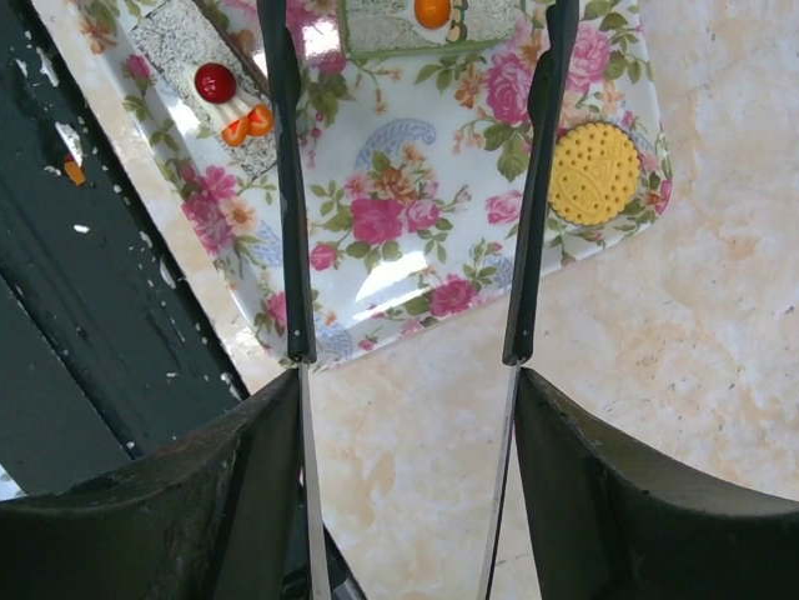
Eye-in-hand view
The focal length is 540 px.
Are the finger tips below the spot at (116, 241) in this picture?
Yes.

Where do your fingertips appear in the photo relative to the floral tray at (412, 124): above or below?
Below.

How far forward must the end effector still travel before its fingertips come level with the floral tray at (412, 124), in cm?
Approximately 13.8 cm.

